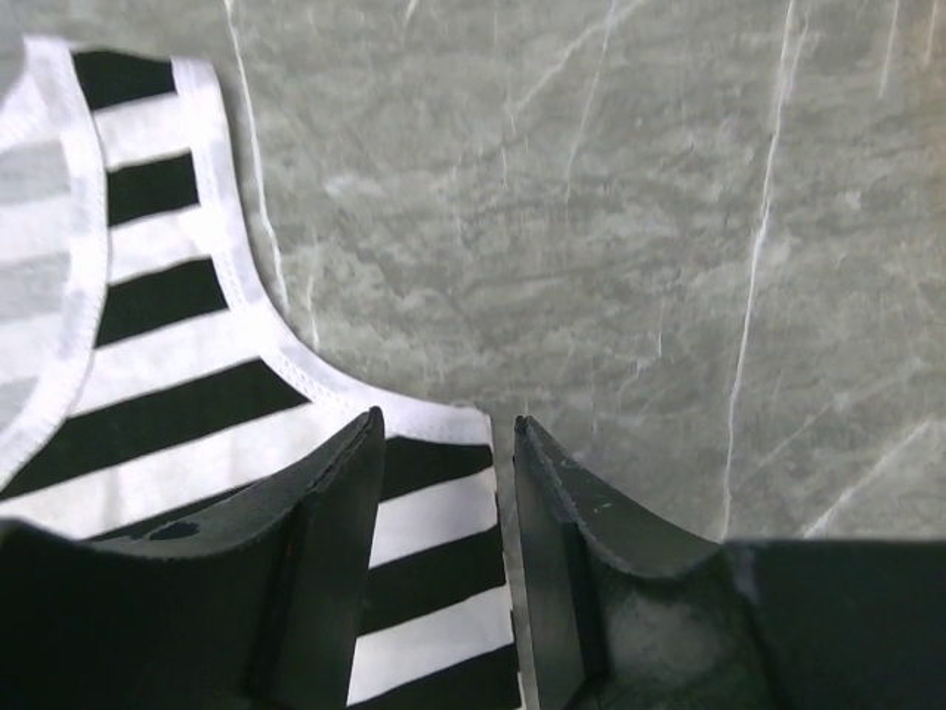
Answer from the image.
Which direction, left or right, aligns the end effector with the striped cloth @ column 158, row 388?
1) left
2) right
1
What depth would a depth sensor at the camera report for the striped cloth?
1) 3 in
2) 5 in
3) 11 in
4) 7 in
4
